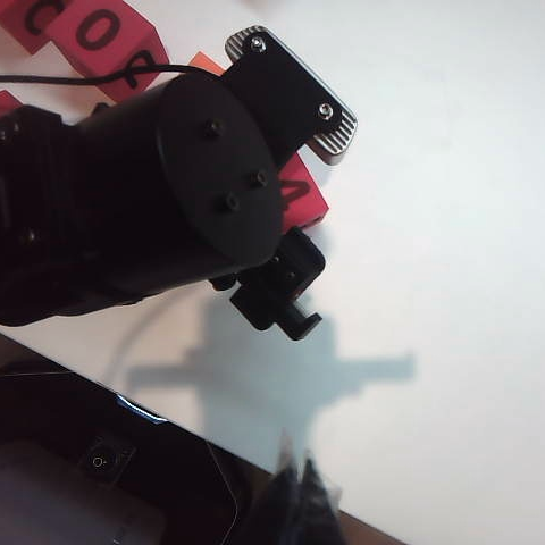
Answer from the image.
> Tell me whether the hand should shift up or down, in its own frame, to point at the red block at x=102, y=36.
Up.
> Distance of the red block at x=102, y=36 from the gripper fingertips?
Roughly 13.7 in.
